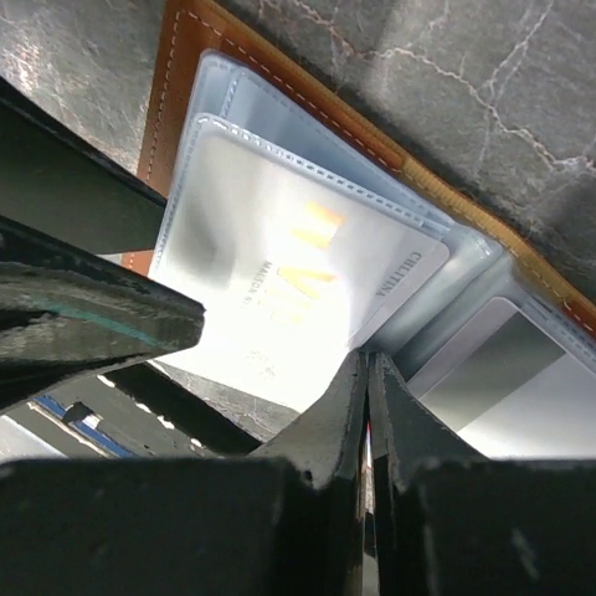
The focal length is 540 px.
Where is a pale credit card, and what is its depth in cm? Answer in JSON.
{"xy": [301, 261], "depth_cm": 12.3}
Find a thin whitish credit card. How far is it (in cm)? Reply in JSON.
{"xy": [509, 390], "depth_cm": 12.6}
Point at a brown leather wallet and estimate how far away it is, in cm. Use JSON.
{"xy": [203, 27], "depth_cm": 11.0}
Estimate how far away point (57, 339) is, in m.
0.100
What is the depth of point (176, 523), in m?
0.032
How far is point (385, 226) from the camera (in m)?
0.111
